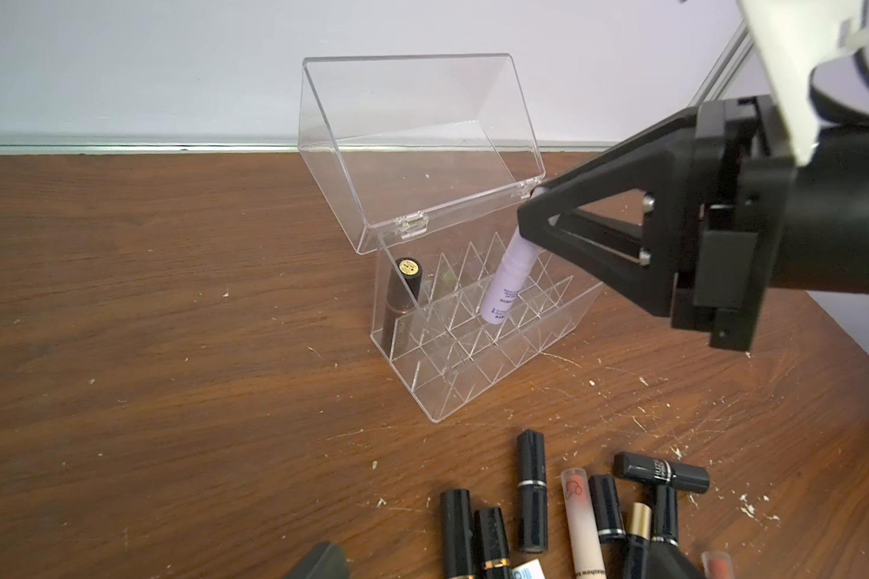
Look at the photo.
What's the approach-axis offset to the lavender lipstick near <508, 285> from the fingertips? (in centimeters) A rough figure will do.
15 cm along the approach axis.

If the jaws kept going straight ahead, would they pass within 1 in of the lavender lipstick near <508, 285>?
Yep

